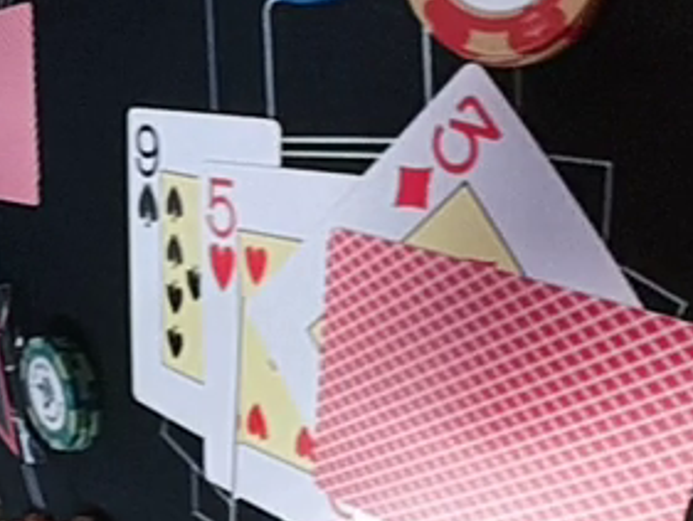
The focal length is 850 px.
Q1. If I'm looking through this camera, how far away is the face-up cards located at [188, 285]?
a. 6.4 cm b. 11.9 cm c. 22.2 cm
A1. c. 22.2 cm

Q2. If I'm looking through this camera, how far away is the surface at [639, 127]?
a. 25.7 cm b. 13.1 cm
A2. b. 13.1 cm

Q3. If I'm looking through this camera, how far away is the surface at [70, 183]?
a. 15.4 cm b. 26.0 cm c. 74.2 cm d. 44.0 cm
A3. b. 26.0 cm

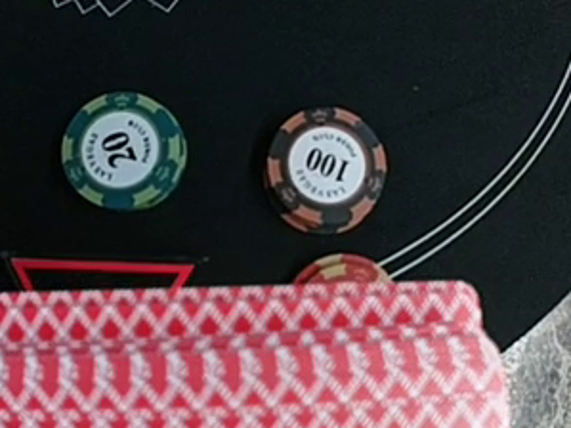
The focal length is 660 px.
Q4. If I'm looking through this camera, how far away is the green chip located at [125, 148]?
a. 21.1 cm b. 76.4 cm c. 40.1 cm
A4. a. 21.1 cm

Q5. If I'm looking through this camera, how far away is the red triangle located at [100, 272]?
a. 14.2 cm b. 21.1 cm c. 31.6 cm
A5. b. 21.1 cm

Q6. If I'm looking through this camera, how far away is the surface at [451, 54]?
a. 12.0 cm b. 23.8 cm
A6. b. 23.8 cm

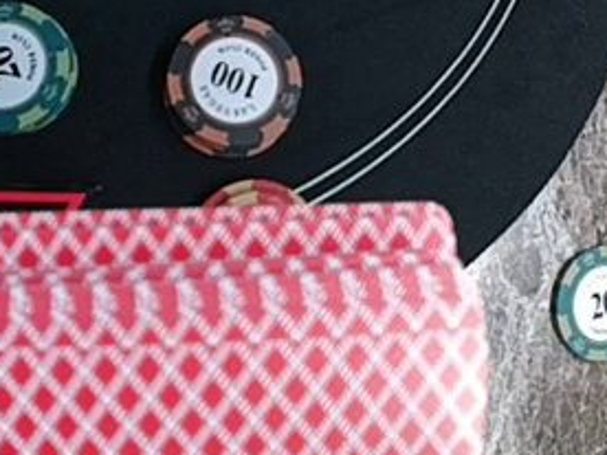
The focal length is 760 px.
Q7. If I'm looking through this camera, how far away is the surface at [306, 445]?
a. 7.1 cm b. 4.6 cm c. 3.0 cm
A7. a. 7.1 cm

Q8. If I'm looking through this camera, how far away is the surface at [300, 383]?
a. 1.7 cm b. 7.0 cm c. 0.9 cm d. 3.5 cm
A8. b. 7.0 cm

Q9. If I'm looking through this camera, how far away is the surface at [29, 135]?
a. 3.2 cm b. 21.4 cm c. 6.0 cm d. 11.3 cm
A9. b. 21.4 cm

